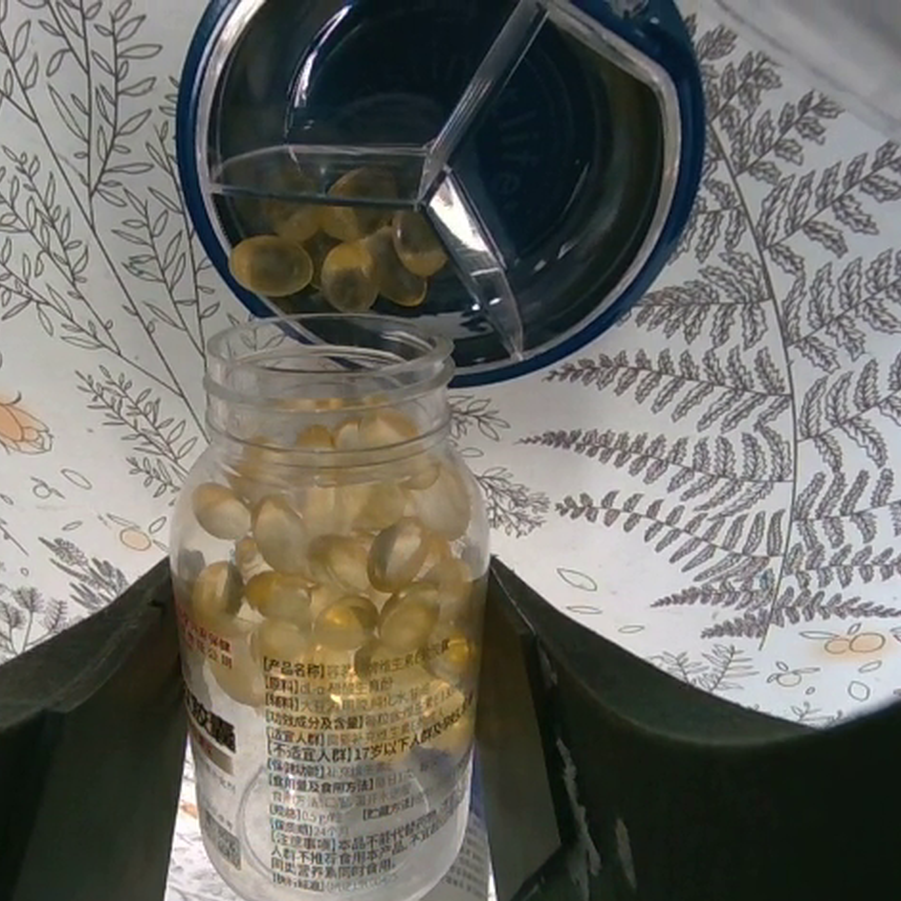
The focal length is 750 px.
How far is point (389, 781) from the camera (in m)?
0.11
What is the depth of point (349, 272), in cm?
11.8
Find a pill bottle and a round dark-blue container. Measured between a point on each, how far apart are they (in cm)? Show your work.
Pill bottle: pixel (331, 553), depth ≈ 10.2 cm
Round dark-blue container: pixel (536, 125), depth ≈ 10.7 cm
Gap across the image ≈ 6.7 cm
Depth gap = 10.7 - 10.2 = 0.5 cm
Total distance = √(gap across the image² + depth gap²) = √(6.7² + 0.5²) = 6.7 cm
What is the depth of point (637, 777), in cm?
6.1
